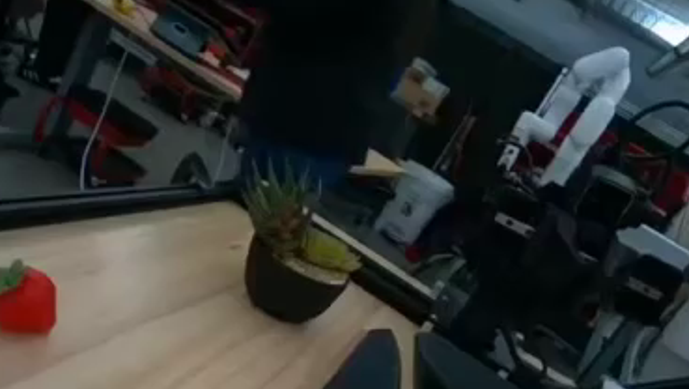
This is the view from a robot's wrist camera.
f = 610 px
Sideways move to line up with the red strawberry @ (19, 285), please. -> It comes to 8.1 inches to the left.
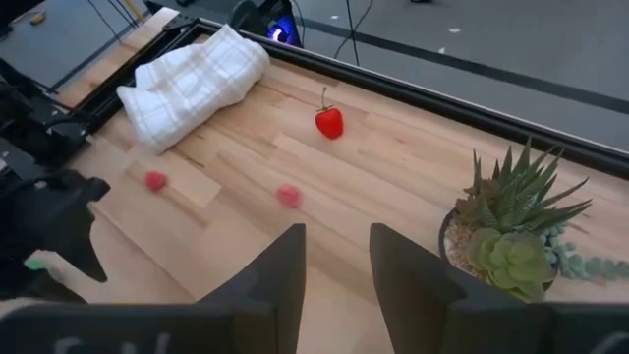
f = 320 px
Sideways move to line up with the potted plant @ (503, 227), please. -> It comes to 6.4 inches to the right.
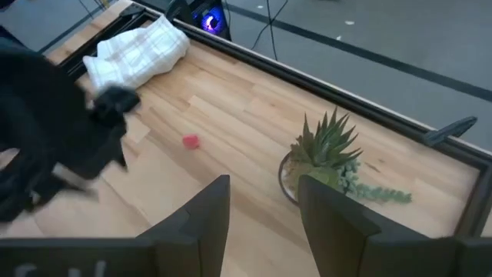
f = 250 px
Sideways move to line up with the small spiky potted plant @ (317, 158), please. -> It comes to 3.6 inches to the right.
